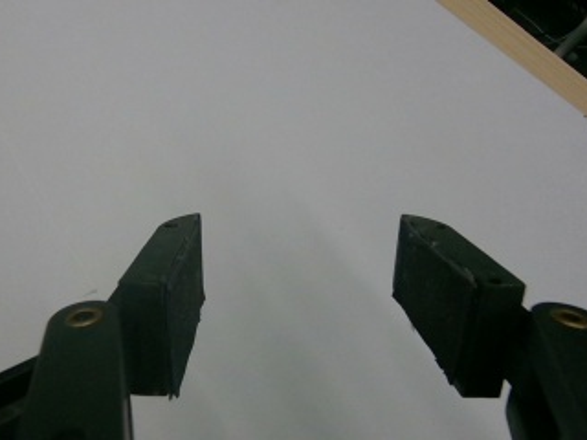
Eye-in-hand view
Compute the depth of the spot at [292, 164] in camera coordinates. (in inches) A rough figure will do. Answer in JSON. -> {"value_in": 10}
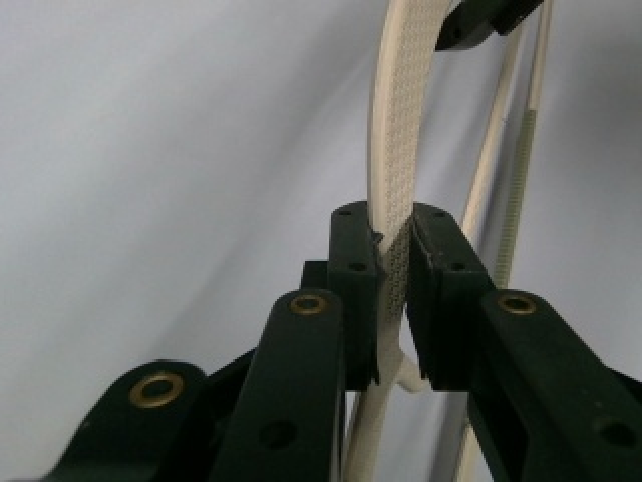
Compute the depth of the spot at [410, 280] in camera coordinates. (in inches) A rough figure will do. Answer in JSON. -> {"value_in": 4}
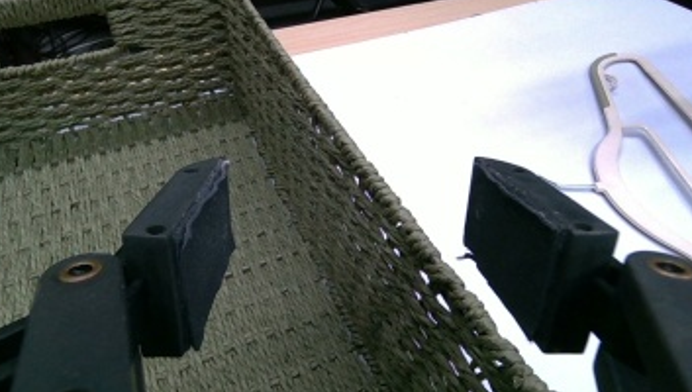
Compute the depth of the spot at [377, 345] in camera coordinates. (in inches) A rough figure will do. Answer in JSON. -> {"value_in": 9}
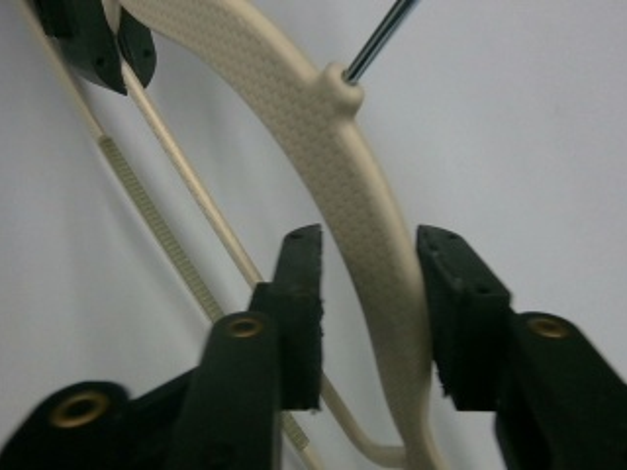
Compute the depth of the spot at [386, 226] in camera coordinates. (in inches) A rough figure will do. Answer in JSON. -> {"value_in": 3}
